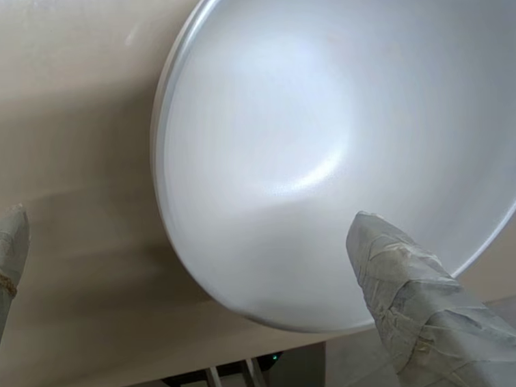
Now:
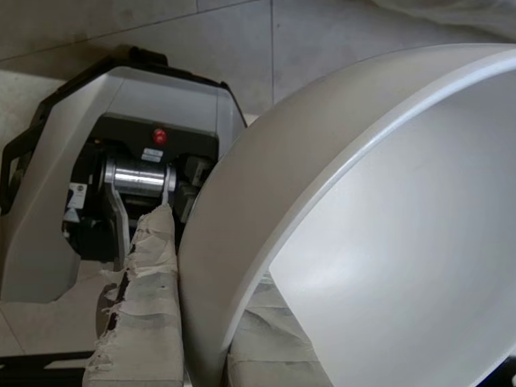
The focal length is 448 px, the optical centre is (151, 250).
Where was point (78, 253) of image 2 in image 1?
[178, 385]
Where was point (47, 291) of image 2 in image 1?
out of view
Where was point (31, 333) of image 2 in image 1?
out of view
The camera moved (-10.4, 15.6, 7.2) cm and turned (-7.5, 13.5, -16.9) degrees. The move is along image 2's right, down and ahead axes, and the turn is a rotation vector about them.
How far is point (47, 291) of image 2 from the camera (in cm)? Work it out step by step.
In image 1: out of view, so can't triangulate
Depth ≈ 108.7 cm
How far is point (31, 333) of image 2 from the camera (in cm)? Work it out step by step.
In image 1: out of view, so can't triangulate
Depth ≈ 148.9 cm
